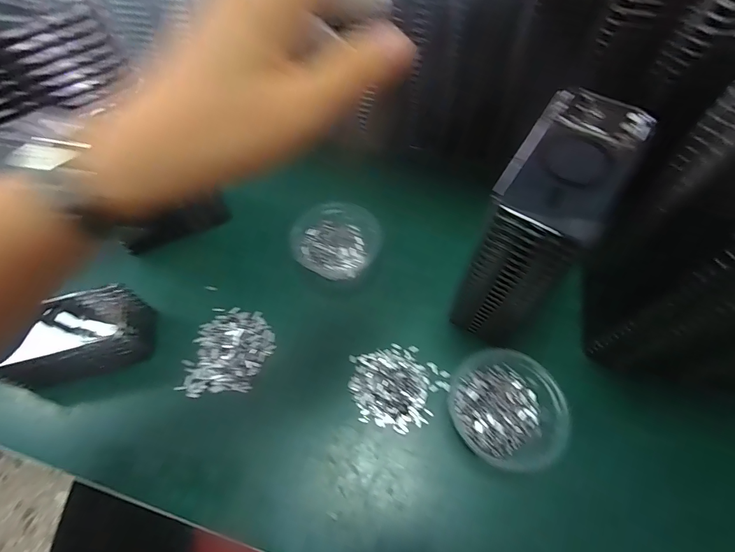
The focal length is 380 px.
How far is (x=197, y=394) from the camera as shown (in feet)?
1.41

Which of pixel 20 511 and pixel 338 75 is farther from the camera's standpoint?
pixel 20 511

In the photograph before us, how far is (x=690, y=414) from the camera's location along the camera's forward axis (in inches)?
16.42

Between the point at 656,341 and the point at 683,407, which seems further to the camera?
the point at 683,407

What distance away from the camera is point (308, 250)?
500mm

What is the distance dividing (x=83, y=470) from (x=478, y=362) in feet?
1.41

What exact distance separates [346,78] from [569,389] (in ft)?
1.81

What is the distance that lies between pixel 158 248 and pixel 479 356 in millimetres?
437

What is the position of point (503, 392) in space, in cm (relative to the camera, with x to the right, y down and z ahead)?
(14.5, 12.4, 40.3)

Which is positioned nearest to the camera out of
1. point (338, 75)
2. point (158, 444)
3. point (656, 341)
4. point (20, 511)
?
point (338, 75)

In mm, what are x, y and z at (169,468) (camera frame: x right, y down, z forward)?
(-209, 203, 396)

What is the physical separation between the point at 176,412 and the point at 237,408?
0.07 meters

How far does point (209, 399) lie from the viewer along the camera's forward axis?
430 millimetres

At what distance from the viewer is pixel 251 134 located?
0.15 m

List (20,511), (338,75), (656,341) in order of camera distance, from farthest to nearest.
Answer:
(20,511) → (656,341) → (338,75)

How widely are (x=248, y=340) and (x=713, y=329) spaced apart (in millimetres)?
465

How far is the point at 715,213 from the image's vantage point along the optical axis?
282mm

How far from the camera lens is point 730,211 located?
269 mm

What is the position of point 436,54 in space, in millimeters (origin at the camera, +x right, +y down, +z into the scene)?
(95, -303, 517)

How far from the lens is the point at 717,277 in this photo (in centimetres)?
28.1

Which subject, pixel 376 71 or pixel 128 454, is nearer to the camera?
pixel 376 71

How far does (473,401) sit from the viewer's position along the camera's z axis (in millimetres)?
395

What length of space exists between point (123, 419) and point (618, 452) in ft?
1.93
